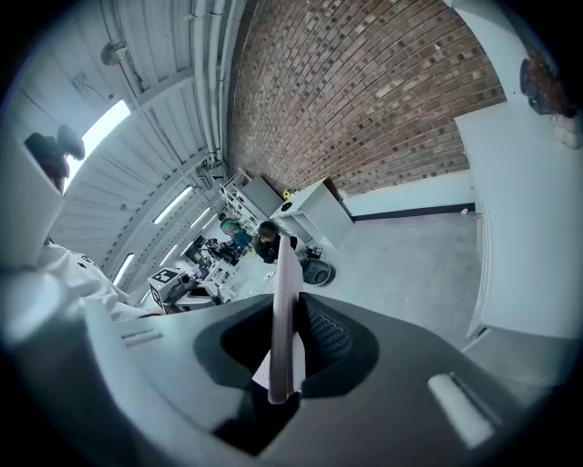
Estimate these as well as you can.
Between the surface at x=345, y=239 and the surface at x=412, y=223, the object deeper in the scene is the surface at x=345, y=239.
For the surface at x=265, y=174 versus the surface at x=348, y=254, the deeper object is the surface at x=265, y=174.
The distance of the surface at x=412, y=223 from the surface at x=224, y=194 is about 13.0ft.
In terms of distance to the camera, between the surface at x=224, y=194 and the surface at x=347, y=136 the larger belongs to the surface at x=224, y=194.
